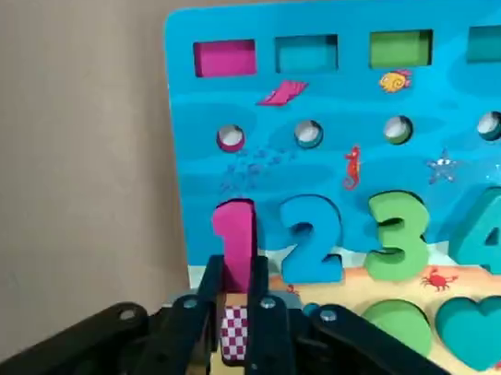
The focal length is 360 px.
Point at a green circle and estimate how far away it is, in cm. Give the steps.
Location: (399, 325)
Opposite edges: (375, 302), (431, 338)
Size in the image = √((431 − 375)² + (338 − 302)²) = 67 px
Real size ≈ 3.0 cm
Distance from the camera = focal length × real size / size in the image = 360 × 3.0 / 67 = 16.1 cm
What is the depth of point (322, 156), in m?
0.151
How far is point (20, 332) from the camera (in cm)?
18.3
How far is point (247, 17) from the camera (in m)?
0.141
